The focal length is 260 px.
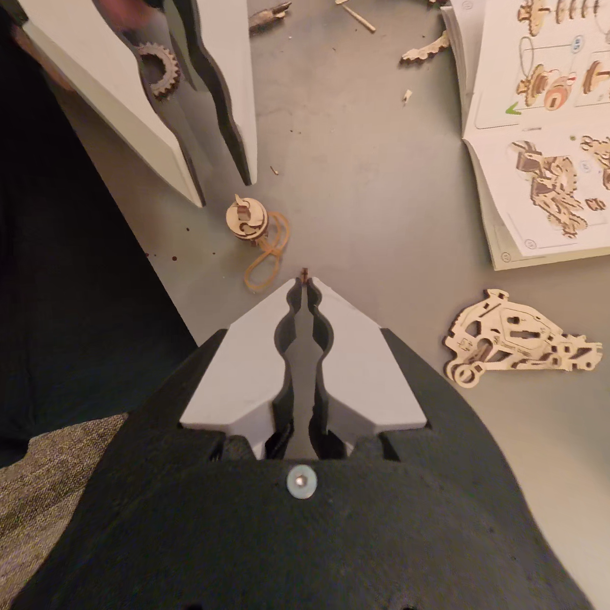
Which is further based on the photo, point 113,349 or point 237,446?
point 113,349

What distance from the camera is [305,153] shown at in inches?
6.35

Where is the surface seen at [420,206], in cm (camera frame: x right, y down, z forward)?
(7.3, -6.2, 16.2)

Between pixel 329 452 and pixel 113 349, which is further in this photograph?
pixel 113 349

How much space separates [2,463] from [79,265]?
164mm

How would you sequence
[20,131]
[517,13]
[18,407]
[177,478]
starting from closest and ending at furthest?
[177,478], [517,13], [20,131], [18,407]

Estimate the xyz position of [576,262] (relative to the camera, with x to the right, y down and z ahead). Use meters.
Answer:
(0.174, -0.027, 0.163)

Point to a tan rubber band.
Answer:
(267, 260)

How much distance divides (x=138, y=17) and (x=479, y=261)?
23.3cm

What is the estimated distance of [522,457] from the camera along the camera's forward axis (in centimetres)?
15.5

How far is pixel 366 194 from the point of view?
161 millimetres

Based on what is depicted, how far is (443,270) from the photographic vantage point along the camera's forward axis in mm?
160

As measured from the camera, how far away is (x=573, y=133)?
0.161 metres

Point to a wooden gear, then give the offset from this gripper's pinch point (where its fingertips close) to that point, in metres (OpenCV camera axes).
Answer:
[161, 69], offset (-0.090, -0.133, 0.008)

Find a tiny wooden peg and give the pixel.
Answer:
(304, 273)

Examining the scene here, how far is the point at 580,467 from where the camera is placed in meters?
0.156

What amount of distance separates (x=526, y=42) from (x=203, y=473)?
24.9 centimetres

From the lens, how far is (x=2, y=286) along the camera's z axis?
16.8cm

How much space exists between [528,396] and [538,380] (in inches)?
0.48

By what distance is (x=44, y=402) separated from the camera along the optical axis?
19.4cm
